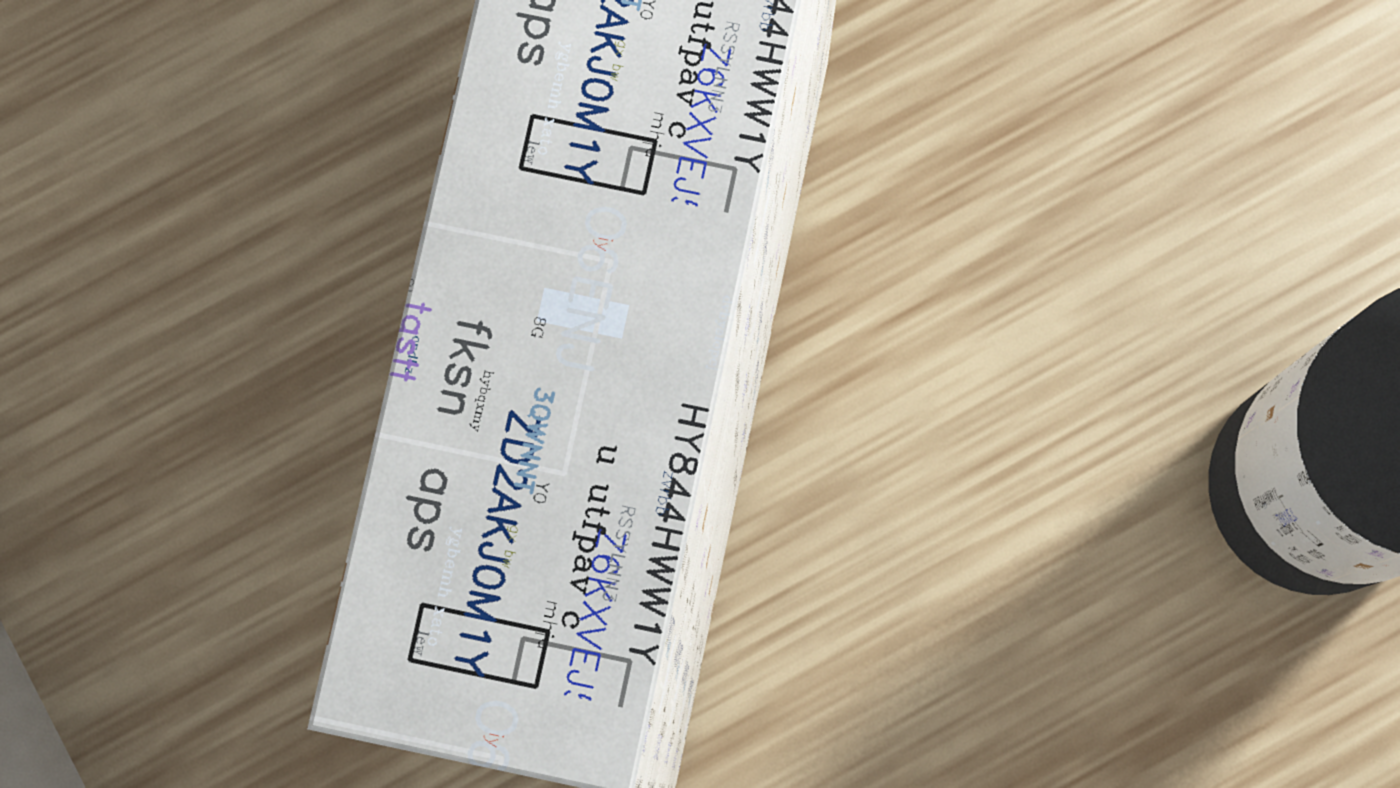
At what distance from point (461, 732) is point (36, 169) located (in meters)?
0.380

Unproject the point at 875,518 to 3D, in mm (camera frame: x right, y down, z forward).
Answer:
(47, 34, 727)

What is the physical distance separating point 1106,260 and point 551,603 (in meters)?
0.356

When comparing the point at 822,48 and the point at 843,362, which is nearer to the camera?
the point at 822,48

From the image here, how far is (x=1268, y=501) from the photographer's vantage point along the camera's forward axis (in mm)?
658

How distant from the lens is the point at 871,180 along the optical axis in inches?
29.17

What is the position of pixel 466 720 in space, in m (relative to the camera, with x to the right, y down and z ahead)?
(-0.036, 0.050, 0.412)

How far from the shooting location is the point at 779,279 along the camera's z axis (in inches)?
27.61

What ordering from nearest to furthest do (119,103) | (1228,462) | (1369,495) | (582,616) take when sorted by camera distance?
(582,616) < (1369,495) < (1228,462) < (119,103)

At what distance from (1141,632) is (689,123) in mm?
337

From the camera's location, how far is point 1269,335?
734mm

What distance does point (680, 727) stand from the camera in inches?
24.86

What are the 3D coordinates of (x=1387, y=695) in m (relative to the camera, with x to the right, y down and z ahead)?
(0.183, 0.080, 0.719)

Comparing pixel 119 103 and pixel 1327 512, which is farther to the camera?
pixel 119 103

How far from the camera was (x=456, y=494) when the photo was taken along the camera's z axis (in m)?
0.417

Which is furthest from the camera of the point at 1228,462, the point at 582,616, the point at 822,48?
the point at 1228,462

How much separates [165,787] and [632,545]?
1.116 ft

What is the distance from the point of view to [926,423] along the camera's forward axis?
0.731m

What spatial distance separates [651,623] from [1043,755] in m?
0.325

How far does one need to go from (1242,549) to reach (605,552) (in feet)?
1.108

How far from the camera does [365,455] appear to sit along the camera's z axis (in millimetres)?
731

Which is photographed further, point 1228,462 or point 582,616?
point 1228,462

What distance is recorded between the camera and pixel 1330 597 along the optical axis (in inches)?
28.46
